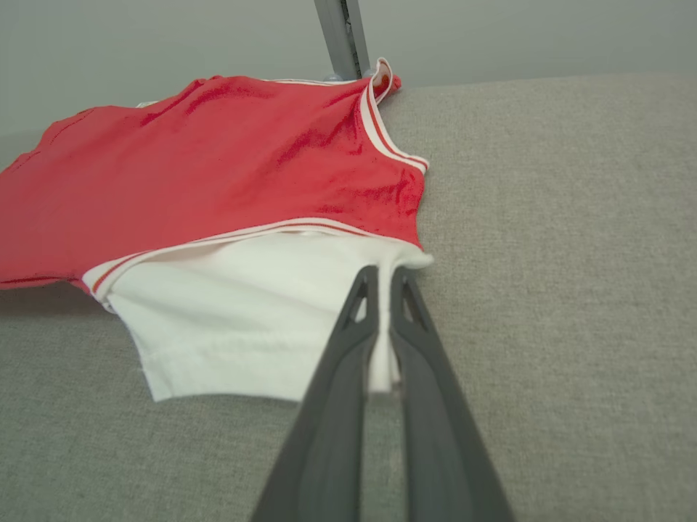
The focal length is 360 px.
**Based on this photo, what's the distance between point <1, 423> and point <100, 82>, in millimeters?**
740 mm

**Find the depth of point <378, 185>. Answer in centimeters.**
22.4 cm

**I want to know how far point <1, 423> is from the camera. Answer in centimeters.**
20.4 cm

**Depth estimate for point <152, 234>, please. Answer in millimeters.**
245 mm

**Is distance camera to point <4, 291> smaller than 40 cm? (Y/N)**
Y

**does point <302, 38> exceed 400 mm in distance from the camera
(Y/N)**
Y

